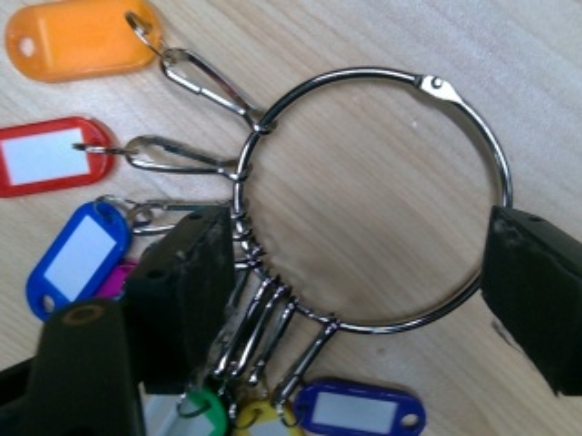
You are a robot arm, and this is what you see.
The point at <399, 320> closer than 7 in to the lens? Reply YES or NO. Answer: YES.
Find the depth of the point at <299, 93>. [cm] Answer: Looks like 12.1 cm.
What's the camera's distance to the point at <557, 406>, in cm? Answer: About 13.4 cm.
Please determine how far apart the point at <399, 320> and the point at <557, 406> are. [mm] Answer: My estimate is 68 mm.
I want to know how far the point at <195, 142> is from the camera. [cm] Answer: Depth: 12.8 cm.
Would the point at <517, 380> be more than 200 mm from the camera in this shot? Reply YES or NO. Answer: NO.
